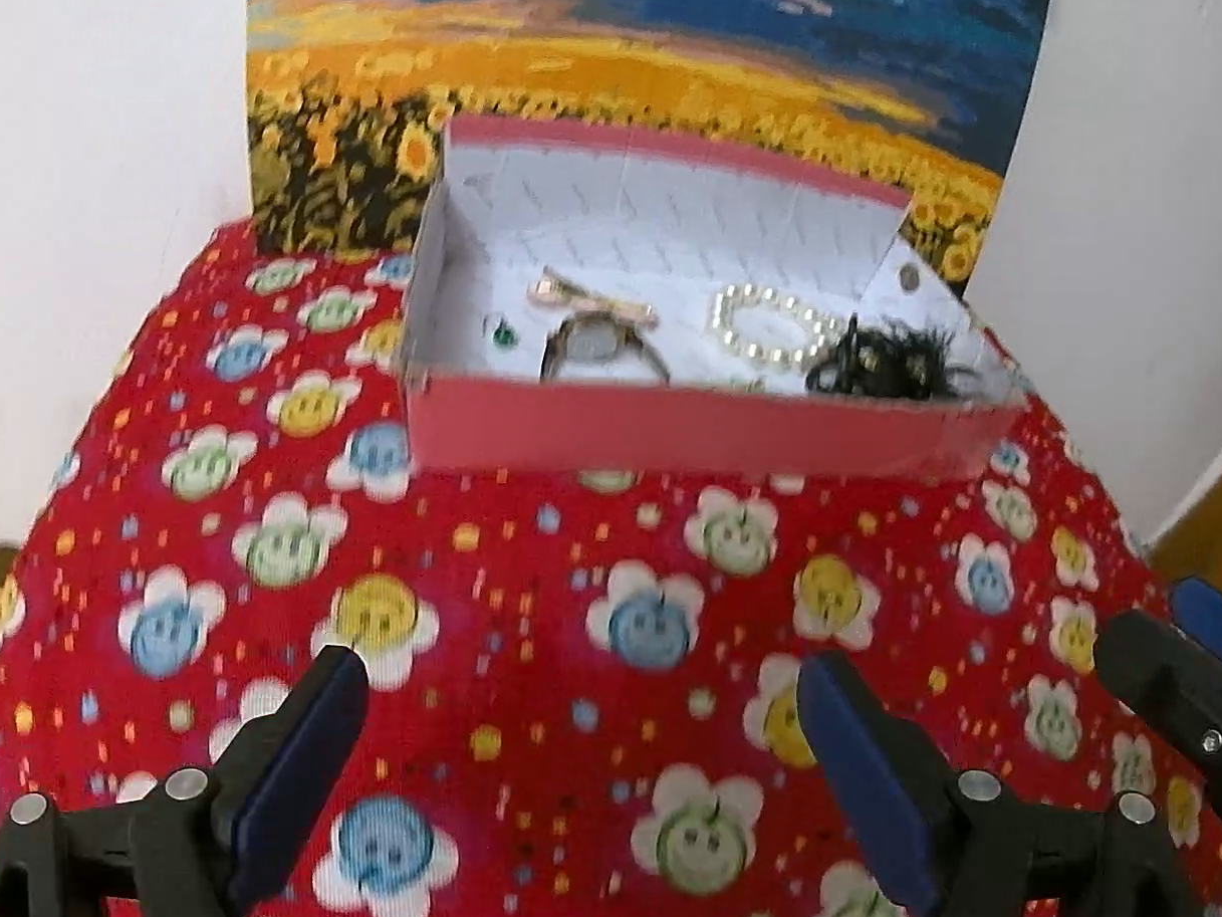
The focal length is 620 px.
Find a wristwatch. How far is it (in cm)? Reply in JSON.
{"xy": [590, 337], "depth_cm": 27.1}
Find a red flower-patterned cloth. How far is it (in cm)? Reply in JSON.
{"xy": [579, 891], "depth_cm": 14.2}
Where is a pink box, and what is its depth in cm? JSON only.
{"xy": [663, 220], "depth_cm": 33.3}
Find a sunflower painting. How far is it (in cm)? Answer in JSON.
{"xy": [841, 7], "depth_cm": 25.5}
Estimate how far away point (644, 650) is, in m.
0.195
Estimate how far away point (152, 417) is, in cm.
23.1
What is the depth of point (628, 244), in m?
0.343
